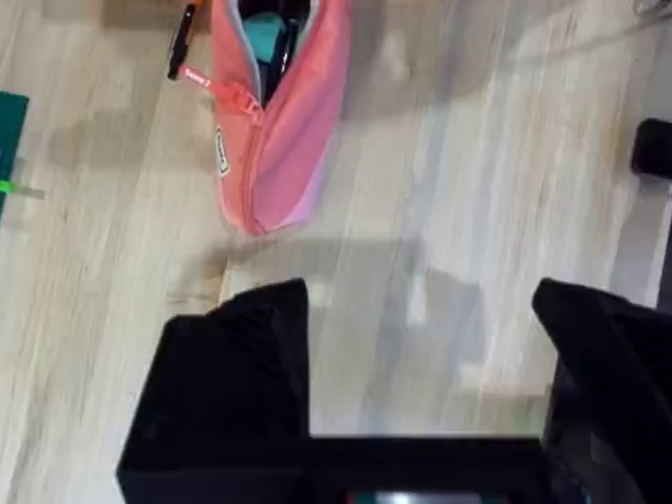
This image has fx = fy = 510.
Input: Tell me the distance from the camera to the surface at 112,77.
Options: 198 mm | 41 mm | 90 mm | 436 mm
Output: 436 mm
Input: I need to know if the surface at 423,415 is closer than 200 mm to the camera.
Options: Yes | No
Output: No
Input: Calculate the distance from the surface at 431,431 to the surface at 423,415.
Options: 16 mm | 30 mm
Output: 16 mm
Input: How far into the scene is the surface at 501,371, counting from the camera?
Options: 433 mm | 1228 mm | 729 mm | 257 mm
Output: 433 mm
